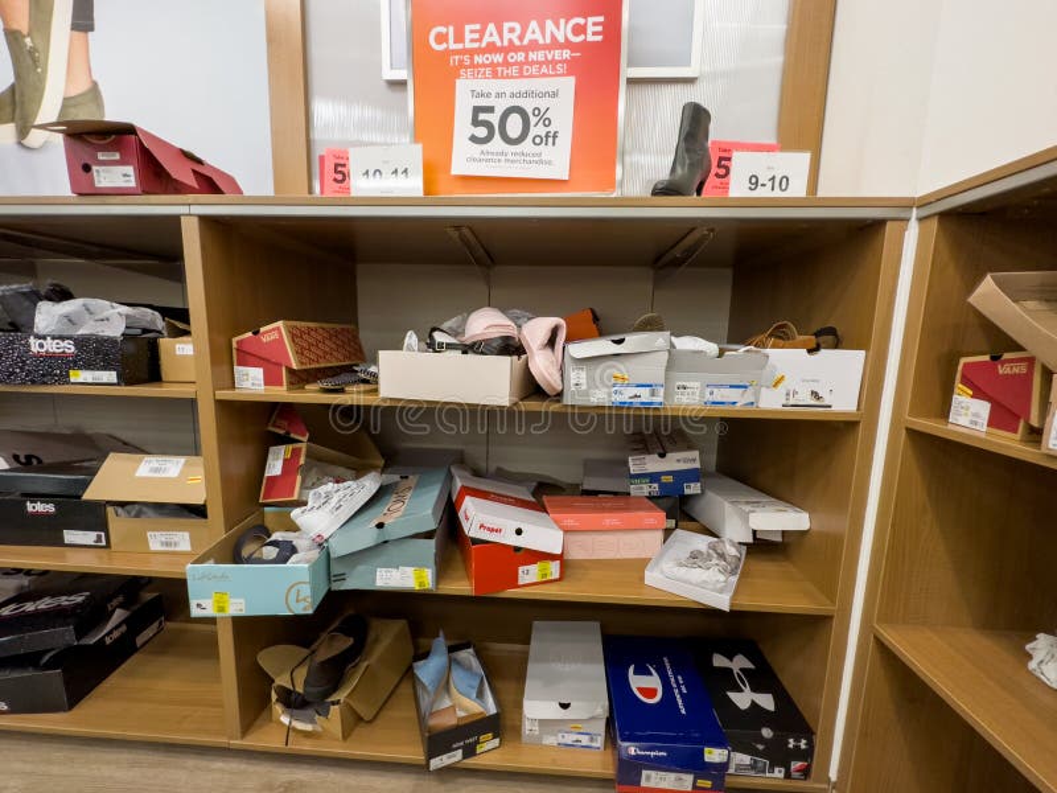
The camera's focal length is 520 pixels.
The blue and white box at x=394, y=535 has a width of 0.198 m.
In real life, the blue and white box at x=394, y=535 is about 0.301 m long.
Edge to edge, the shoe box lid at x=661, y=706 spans 0.213 m.
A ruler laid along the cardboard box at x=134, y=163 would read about 0.382 m.
